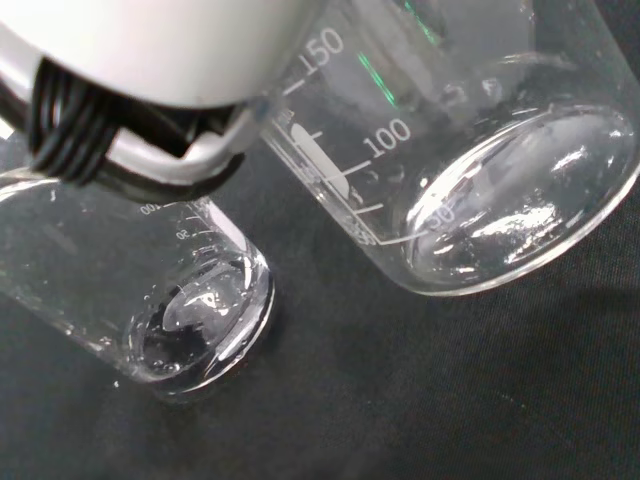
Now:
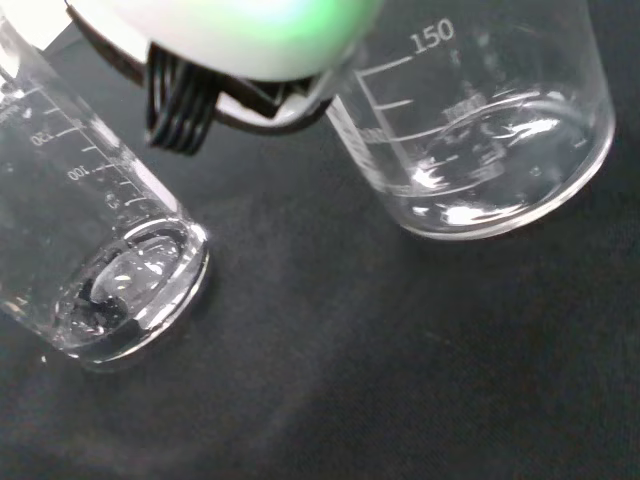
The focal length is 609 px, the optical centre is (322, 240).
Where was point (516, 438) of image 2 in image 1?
out of view
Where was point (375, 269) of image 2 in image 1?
[444, 319]
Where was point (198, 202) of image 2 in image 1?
[258, 231]
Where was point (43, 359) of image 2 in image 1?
[116, 384]
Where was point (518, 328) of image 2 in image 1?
[595, 397]
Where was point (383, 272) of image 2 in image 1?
[453, 323]
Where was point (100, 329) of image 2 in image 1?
[173, 362]
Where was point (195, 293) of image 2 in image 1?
[263, 327]
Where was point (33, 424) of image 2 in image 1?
[111, 451]
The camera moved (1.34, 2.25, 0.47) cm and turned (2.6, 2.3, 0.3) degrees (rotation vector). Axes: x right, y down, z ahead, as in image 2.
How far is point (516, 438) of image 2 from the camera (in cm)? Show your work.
In image 1: out of view, so can't triangulate
Depth by eye ≈ 12.2 cm
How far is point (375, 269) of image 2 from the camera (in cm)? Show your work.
In image 1: (444, 319)
Lens distortion: small
Corrected for the turn = (444, 319) rotated by (-2.6, -2.3, -0.3) degrees = (420, 346)
Disparity in y = 346 − 269 = 77 px
Pixels from centre = 346 − 240 = 106 px
Depth = (focal length × move down − pixels from centre × move ahead) ÷ disparity = (609 × 2.25 − 106 × 0.47) ÷ 77 = (1370.25 − 49.82) ÷ 77 = 1320.43 ÷ 77 = 17.1 cm
